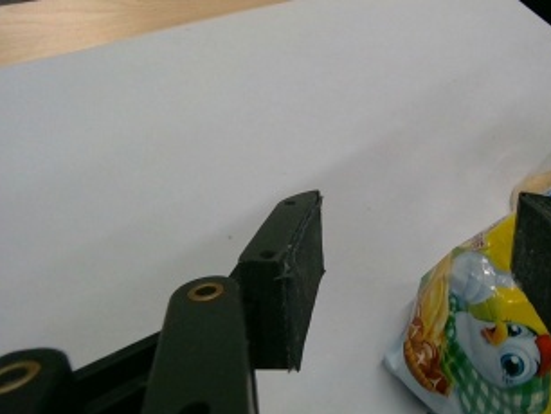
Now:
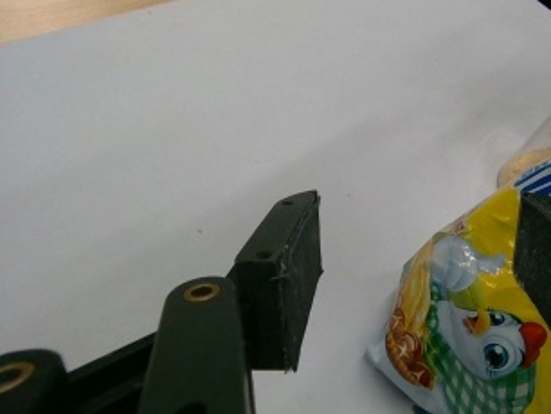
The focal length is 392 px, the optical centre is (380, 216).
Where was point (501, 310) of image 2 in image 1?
[518, 322]
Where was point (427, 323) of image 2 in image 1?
[445, 332]
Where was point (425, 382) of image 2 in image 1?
[442, 389]
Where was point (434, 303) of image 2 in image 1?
[453, 314]
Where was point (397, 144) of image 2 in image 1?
[415, 161]
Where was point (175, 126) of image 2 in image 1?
[208, 137]
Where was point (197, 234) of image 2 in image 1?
[227, 240]
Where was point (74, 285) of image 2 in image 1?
[114, 283]
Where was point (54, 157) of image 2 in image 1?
[98, 162]
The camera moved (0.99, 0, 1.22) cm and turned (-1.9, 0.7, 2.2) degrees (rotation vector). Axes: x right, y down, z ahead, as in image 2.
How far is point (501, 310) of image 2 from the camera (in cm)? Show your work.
Same point in image 1: (518, 322)
Lens distortion: small
Corrected for the turn = (518, 322) rotated by (1.9, -0.7, -2.2) degrees = (515, 303)
Parallax in x = 515 - 501 = 14 px
Pixels from centre = 515 - 380 = 135 px
Depth = (focal length * move right - pixels from centre * move ahead) / parallax = (392 * 0.99 - 135 * 1.22) / 14 = (388.08 - 164.7) / 14 = 223.38 / 14 = 16.0 cm
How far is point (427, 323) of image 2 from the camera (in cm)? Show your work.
Same point in image 1: (445, 332)
Lens distortion: small
Corrected for the turn = (445, 332) rotated by (1.9, -0.7, -2.2) degrees = (444, 315)
Parallax in x = 444 - 427 = 17 px
Pixels from centre = 444 - 380 = 64 px
Depth = (focal length * move right - pixels from centre * move ahead) / parallax = (392 * 0.99 - 64 * 1.22) / 17 = (388.08 - 78.08) / 17 = 310 / 17 = 18.2 cm
